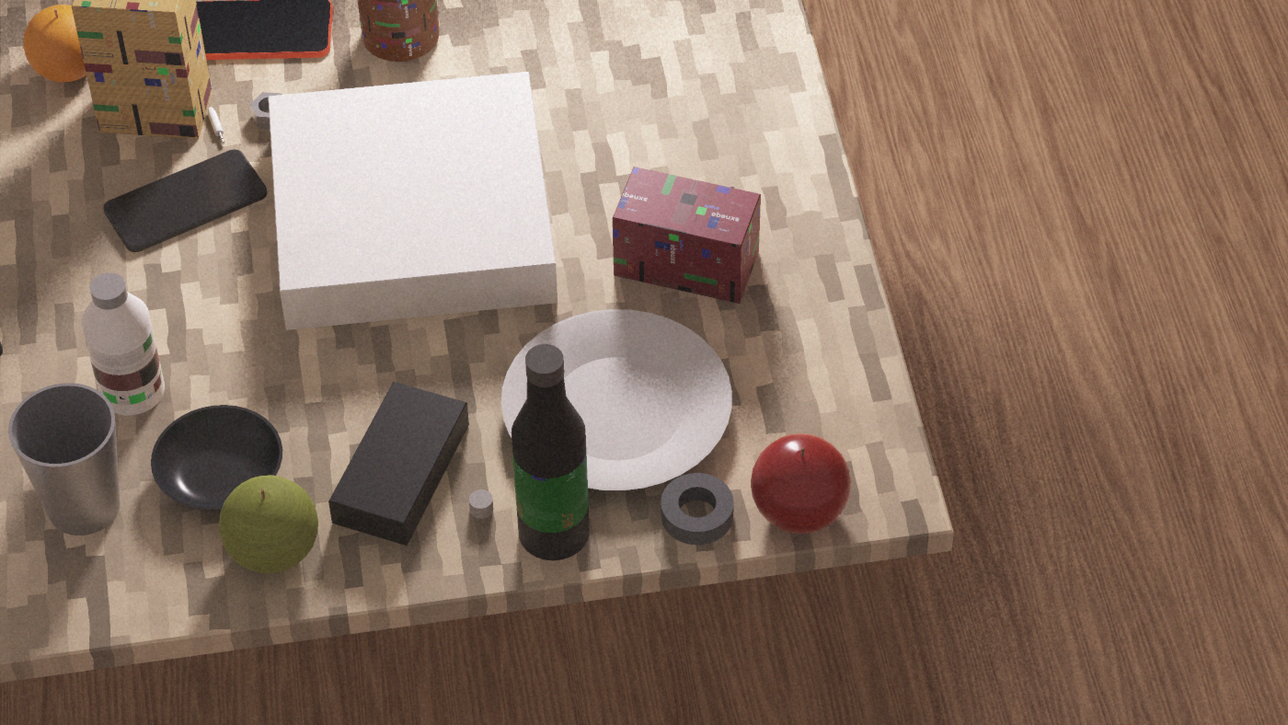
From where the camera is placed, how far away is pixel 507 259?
99.90 inches

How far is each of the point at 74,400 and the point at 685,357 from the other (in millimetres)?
529

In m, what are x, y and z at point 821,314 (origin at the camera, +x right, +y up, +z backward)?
(0.159, 0.043, -2.567)

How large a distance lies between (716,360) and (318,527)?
1.237 ft

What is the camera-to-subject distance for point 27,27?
2728 millimetres

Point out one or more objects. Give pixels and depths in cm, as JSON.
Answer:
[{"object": "plate", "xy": [634, 394], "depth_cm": 250.6}, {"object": "cap", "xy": [481, 503], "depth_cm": 241.9}]

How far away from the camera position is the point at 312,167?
2.609m

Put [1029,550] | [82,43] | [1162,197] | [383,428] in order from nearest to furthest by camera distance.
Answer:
[383,428] → [82,43] → [1029,550] → [1162,197]

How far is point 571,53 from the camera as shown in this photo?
2776 mm

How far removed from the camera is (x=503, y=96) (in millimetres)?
2665

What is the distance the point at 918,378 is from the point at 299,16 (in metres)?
0.909

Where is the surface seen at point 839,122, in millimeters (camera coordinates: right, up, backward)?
(244, 299, -3578)

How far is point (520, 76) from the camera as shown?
268.0cm

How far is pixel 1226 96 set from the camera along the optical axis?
360.2 centimetres

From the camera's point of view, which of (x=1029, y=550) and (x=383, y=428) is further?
(x=1029, y=550)

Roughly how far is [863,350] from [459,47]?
1.755 ft

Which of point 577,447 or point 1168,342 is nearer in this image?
point 577,447

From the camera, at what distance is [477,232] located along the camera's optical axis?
255.8cm
